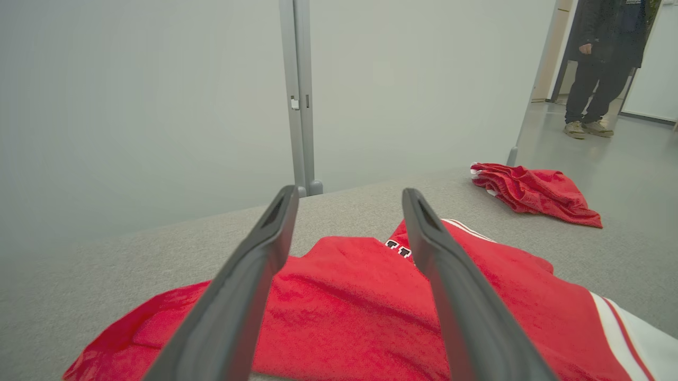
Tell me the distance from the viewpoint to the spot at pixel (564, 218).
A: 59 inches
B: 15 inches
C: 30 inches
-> B
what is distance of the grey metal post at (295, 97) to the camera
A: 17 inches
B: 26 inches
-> B
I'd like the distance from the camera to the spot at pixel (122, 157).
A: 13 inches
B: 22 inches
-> B
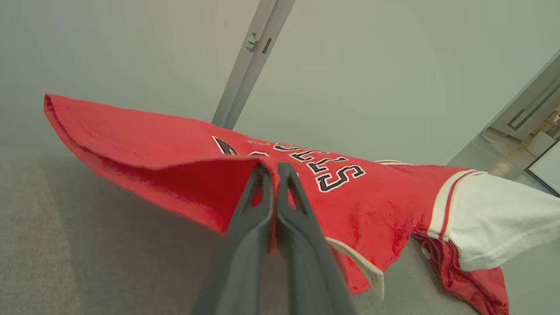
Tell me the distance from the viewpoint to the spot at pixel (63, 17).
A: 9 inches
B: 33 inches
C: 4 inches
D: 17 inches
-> D
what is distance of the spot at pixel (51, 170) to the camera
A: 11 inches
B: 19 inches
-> A
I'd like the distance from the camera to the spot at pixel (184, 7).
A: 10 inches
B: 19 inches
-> B
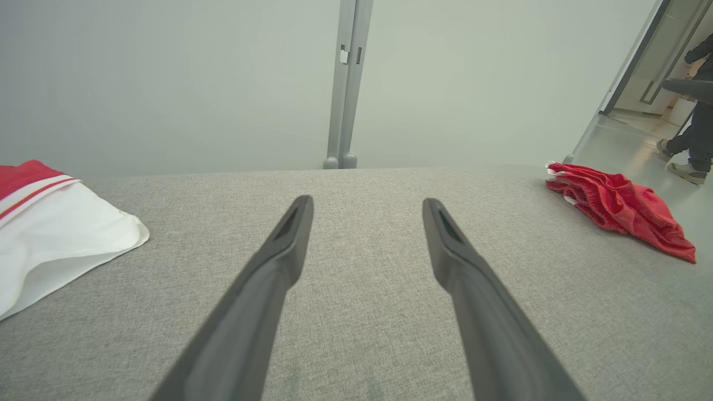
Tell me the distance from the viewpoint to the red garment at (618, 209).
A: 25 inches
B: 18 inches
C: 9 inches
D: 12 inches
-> D
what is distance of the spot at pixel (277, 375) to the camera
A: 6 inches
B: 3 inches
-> A
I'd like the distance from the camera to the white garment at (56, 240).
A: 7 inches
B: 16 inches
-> A
